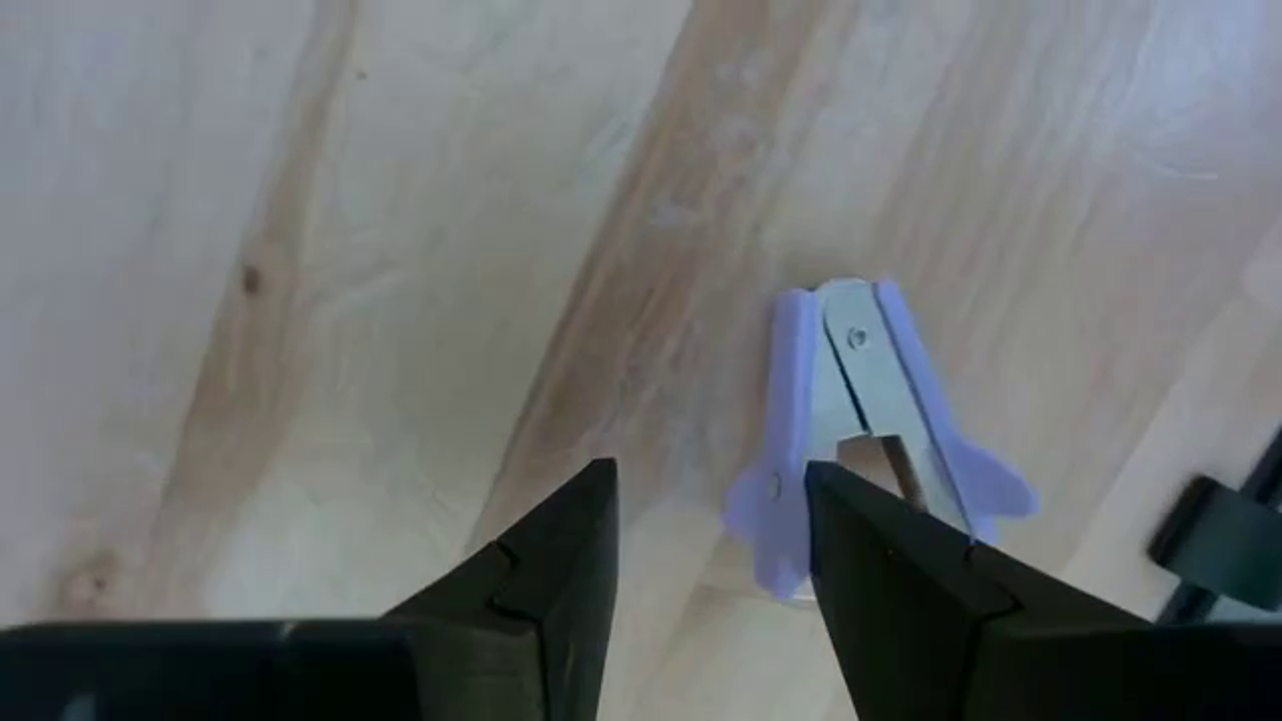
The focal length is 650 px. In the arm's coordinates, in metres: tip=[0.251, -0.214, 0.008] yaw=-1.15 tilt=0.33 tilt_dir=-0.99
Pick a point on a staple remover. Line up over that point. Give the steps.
Staple remover: pixel (864, 425)
Spot straight below the gripper: (685, 459)
Gap right in the picture: about 0.027 m
Gap up in the picture: about 0.009 m
Picture right, in the arm's axes = (cos(yaw), sin(yaw)) = (cos(-1.15), sin(-1.15)) = (0.408, -0.913)
Picture up, in the arm's axes = (-sin(yaw), cos(yaw)) = (0.913, 0.408)
Move = gap right * picture right + gap up * picture up = 0.027 * (0.408, -0.913) + 0.009 * (0.913, 0.408) = (0.019, -0.021) m
Target = tip + move = (0.251, -0.214) + (0.019, -0.021) = (0.270, -0.235) m
Length of the move = sqrt(0.019^2 + (-0.021)^2) = 0.028 m
Lined up before moving (within 0.02 m)? 0.028 >= 0.02, so no
